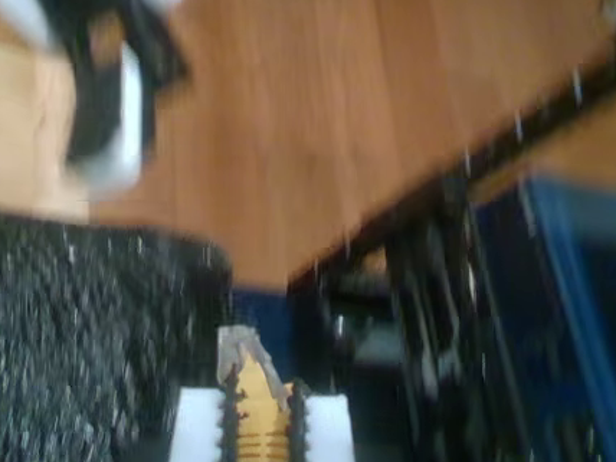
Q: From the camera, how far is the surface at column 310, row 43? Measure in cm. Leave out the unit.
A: 167.3
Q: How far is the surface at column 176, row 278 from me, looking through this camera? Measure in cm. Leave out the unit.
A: 56.4
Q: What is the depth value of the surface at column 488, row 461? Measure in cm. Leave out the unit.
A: 47.1
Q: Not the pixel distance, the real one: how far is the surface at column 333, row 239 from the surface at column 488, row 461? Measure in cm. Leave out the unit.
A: 105.1
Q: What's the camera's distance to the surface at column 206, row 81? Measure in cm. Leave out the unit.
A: 150.4
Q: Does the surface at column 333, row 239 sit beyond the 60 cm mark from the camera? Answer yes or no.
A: yes
